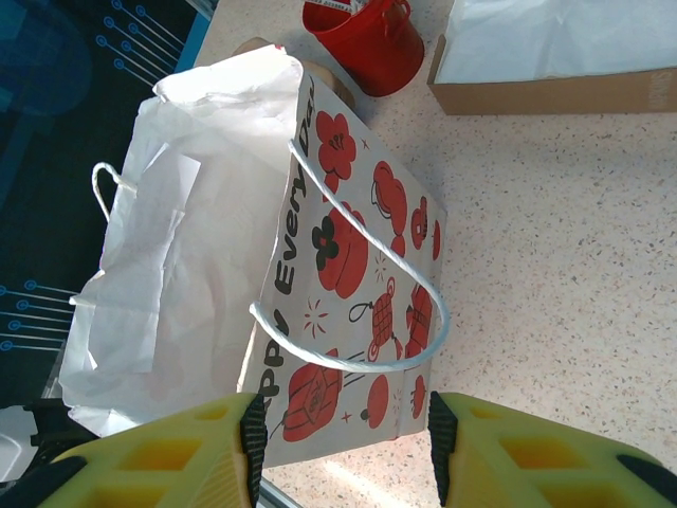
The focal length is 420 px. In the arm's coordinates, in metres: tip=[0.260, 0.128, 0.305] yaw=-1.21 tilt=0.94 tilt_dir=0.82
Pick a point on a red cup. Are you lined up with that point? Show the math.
Red cup: pixel (377, 44)
Where the gripper would land, going straight down: (540, 407)
Offset right in the picture ≈ -0.090 m
Offset up in the picture ≈ 0.360 m
Picture right, in the arm's axes = (cos(yaw), sin(yaw)) = (cos(-1.21), sin(-1.21)) = (0.353, -0.936)
Picture up, in the arm's axes = (-sin(yaw), cos(yaw)) = (0.936, 0.353)
Move = offset right * picture right + offset up * picture up = -0.090 * (0.353, -0.936) + 0.360 * (0.936, 0.353) = (0.305, 0.211) m
Goal = tip + move = (0.260, 0.128) + (0.305, 0.211) = (0.565, 0.339) m
Distance to move = sqrt(0.305^2 + 0.211^2) = 0.371 m
Lined up (within 0.02 m)? 0.371 >= 0.02, so no
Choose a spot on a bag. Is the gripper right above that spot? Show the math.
Bag: pixel (163, 343)
Where the gripper would land, going straight down: (540, 407)
Offset right in the picture ≈ -0.201 m
Offset up in the picture ≈ 0.044 m
Picture right, in the arm's axes = (cos(yaw), sin(yaw)) = (cos(-1.21), sin(-1.21)) = (0.353, -0.936)
Picture up, in the arm's axes = (-sin(yaw), cos(yaw)) = (0.936, 0.353)
Move = offset right * picture right + offset up * picture up = -0.201 * (0.353, -0.936) + 0.044 * (0.936, 0.353) = (-0.030, 0.204) m
Goal = tip + move = (0.260, 0.128) + (-0.030, 0.204) = (0.230, 0.332) m
Distance to move = sqrt((-0.030)^2 + 0.204^2) = 0.206 m
Lined up (within 0.02 m)? 0.206 >= 0.02, so no
